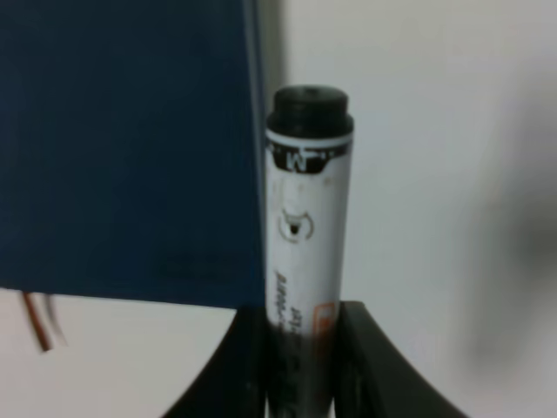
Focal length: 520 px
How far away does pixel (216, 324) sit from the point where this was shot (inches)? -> 11 inches from the camera.
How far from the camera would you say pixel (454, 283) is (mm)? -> The camera is 249 millimeters from pixel (454, 283).
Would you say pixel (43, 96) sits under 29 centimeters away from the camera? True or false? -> True
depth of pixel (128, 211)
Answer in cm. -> It's roughly 24 centimeters from the lens.
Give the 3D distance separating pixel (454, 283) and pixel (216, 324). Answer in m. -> It's about 0.13 meters.
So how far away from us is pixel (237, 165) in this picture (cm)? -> Its depth is about 22 centimeters.
